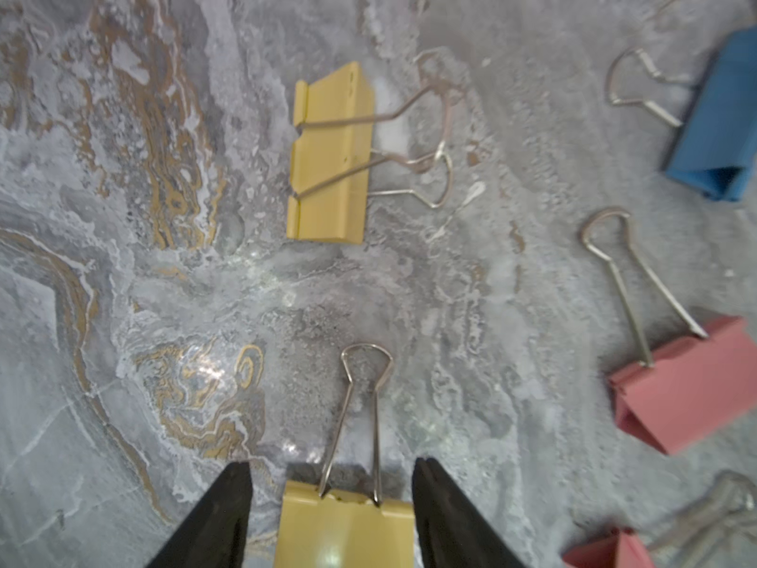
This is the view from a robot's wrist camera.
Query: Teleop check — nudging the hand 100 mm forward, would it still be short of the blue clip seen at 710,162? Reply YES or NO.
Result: NO
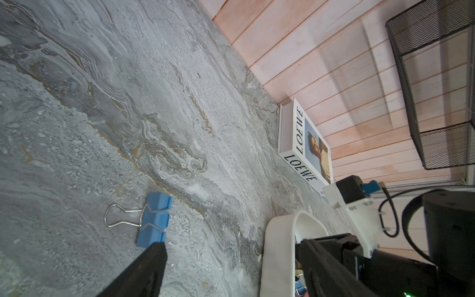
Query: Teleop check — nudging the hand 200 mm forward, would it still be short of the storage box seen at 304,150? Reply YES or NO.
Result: YES
